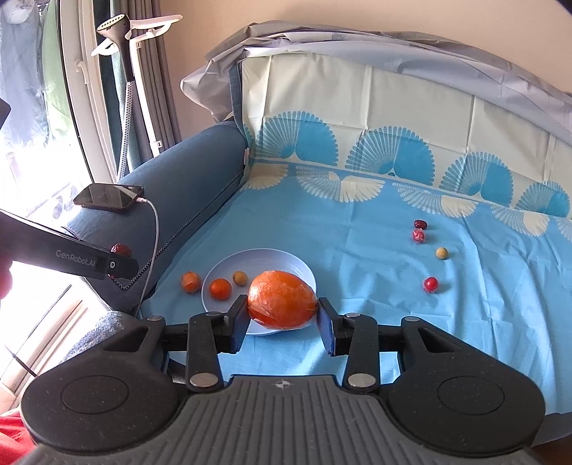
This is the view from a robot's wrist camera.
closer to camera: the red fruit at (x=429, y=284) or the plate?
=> Out of the red fruit at (x=429, y=284) and the plate, closest to the camera is the red fruit.
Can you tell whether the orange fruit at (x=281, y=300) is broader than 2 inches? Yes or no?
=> No.
